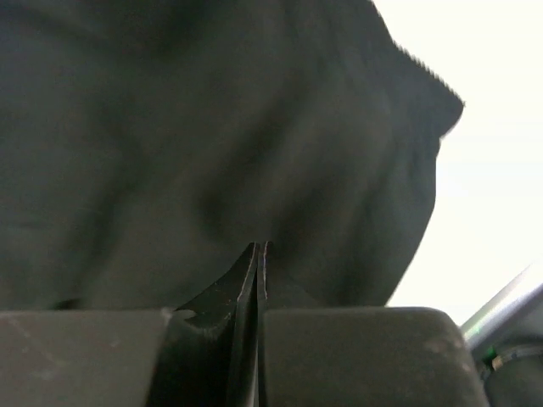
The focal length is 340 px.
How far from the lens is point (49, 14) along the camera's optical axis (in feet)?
0.571

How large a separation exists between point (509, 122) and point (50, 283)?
0.929 feet

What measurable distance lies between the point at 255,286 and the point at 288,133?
12.1cm

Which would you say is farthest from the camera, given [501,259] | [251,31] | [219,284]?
[501,259]

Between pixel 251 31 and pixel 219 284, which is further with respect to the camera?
pixel 251 31

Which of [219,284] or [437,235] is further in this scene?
[437,235]

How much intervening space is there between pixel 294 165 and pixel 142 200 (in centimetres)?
9.3

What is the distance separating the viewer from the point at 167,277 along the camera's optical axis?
20.8 centimetres

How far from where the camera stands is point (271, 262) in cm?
11.6

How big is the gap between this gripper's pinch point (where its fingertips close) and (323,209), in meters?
0.073

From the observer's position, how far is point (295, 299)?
0.083 m

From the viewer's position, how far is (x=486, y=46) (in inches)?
6.86

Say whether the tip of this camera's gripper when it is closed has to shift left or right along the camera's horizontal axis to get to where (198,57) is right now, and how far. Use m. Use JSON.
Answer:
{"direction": "left", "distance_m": 0.036}

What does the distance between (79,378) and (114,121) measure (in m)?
0.189

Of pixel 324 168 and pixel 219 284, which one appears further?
pixel 324 168

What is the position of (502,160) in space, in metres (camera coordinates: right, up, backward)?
(0.133, 0.026, -0.193)

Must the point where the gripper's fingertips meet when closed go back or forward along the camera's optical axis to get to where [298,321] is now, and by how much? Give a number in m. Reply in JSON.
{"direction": "back", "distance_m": 0.116}

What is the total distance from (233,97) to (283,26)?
0.046m

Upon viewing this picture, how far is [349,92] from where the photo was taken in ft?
0.626

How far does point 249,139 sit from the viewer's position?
19.7 cm

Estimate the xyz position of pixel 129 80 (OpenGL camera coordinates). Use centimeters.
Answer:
(-8.1, 7.1, -18.8)

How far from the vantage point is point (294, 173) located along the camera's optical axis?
0.203 meters

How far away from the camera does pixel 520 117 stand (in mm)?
184

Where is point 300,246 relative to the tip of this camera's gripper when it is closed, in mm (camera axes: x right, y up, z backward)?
(23, -6, -63)

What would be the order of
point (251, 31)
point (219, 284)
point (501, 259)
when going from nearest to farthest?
point (219, 284) → point (251, 31) → point (501, 259)

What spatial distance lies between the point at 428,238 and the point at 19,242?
24.9 cm

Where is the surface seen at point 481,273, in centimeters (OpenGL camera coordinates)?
(13.8, -4.5, -21.9)
